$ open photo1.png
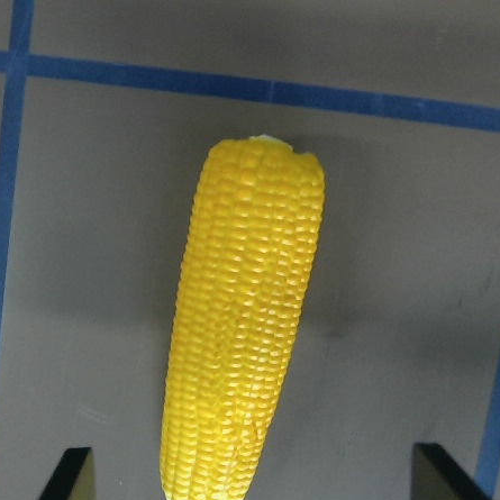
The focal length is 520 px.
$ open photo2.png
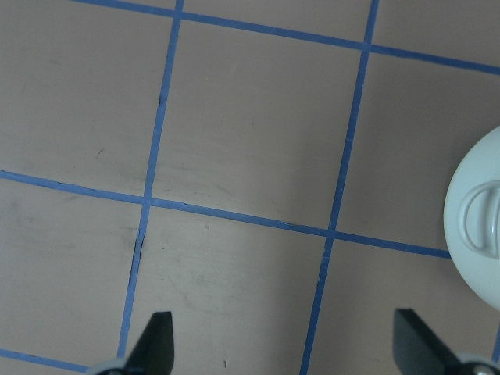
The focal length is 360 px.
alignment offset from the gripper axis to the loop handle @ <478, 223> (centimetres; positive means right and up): 20.3, 0.5
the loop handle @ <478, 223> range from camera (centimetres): 34.4
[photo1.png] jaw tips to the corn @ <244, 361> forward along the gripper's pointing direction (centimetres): 3.8
